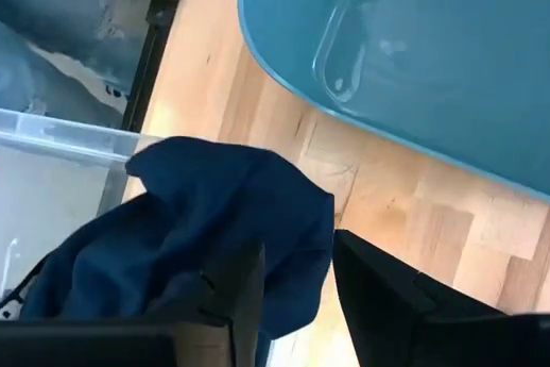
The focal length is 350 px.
**Question:** Which direction, left or right, aligns the end effector with the slate-blue cloth near (193, 182)?
**Answer:** The slate-blue cloth near (193, 182)? left.

**Question:** How far forward along the approach axis does the slate-blue cloth near (193, 182) sit relative to the gripper's fingertips?
**Answer:** 0.040 meters along the approach axis.

